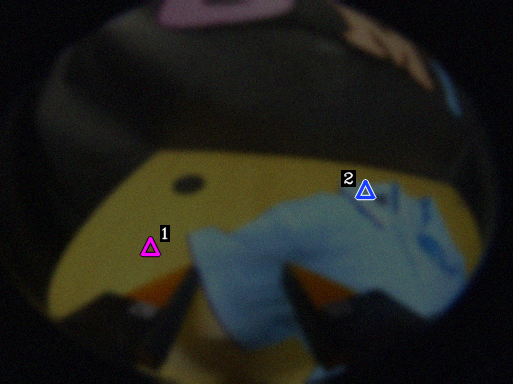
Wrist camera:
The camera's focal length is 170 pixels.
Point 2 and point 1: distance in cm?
32.7
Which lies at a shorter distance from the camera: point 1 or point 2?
point 1
